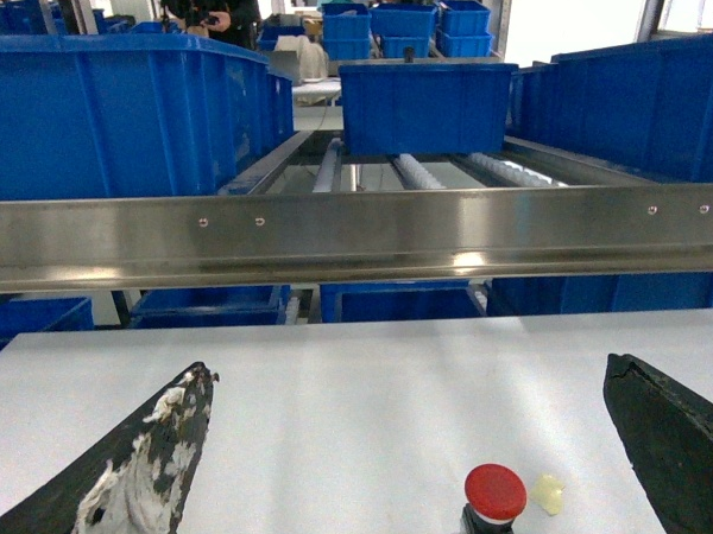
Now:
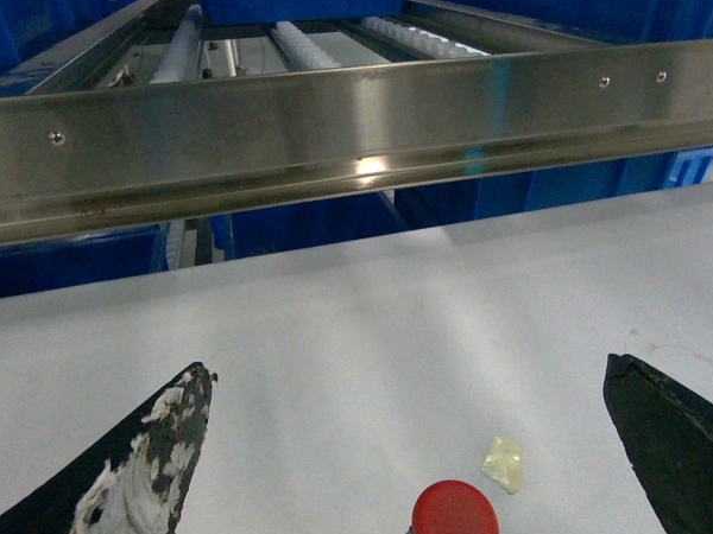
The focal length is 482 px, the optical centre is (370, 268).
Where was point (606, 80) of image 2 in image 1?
[654, 208]
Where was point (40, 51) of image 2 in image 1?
[243, 168]
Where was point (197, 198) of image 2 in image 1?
[336, 269]
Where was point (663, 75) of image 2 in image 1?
[706, 208]
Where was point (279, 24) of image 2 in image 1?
[402, 155]
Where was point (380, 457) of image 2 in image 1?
[447, 472]
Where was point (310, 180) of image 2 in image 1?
[416, 265]
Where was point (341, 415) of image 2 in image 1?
[420, 439]
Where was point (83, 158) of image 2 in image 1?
[270, 234]
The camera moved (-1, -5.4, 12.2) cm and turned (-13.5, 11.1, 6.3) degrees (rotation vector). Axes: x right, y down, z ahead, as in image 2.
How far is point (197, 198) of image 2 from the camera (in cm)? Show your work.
Match in image 1: (336, 269)
Lens distortion: small
Without the rotation = (336, 269) rotated by (13.5, -11.1, -6.3) degrees = (231, 161)
Disparity in y = 161 − 198 = -37 px
Pixels from centre = 161 − 268 = -107 px
Depth = (focal length × move down − pixels from centre × move ahead) ÷ disparity = (482 × (-5.4) − (-107) × 12.2) ÷ (-37) = (-2602.8 − (-1305.4)) ÷ (-37) = -1297.4 ÷ (-37) = 35.1 cm
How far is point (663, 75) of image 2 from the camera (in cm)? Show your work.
Match in image 1: (706, 208)
Lens distortion: small
Without the rotation = (706, 208) rotated by (13.5, -11.1, -6.3) degrees = (584, 69)
Disparity in x = 584 − 663 = -79 px
Pixels from centre = 584 − 370 = 214 px
Depth = (focal length × move right − pixels from centre × move ahead) ÷ disparity = (482 × (-1) − 214 × 12.2) ÷ (-79) = (-482 − 2610.8) ÷ (-79) = -3092.8 ÷ (-79) = 39.1 cm
